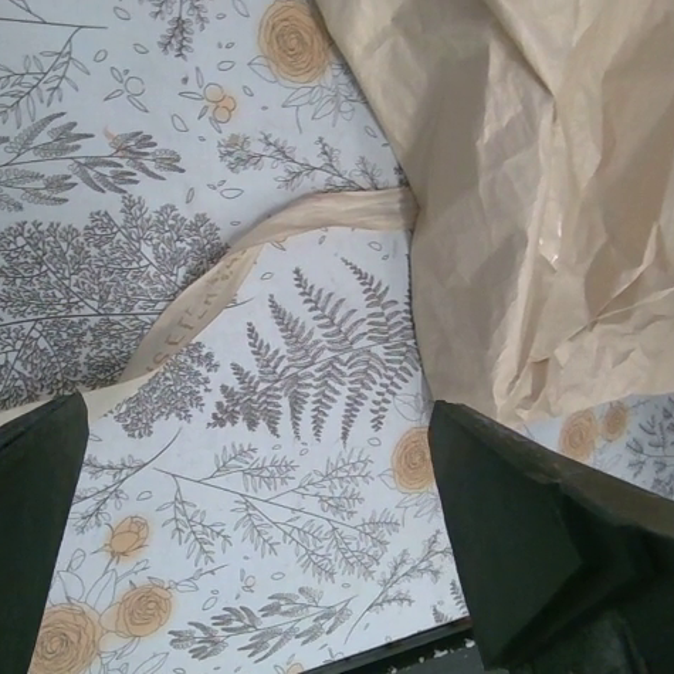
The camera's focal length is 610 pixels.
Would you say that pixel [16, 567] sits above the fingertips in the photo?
No.
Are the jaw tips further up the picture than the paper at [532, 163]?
No.
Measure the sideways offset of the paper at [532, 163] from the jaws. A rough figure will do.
Maybe 12 centimetres to the right.
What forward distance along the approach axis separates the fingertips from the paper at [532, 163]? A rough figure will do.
Approx. 16 centimetres.
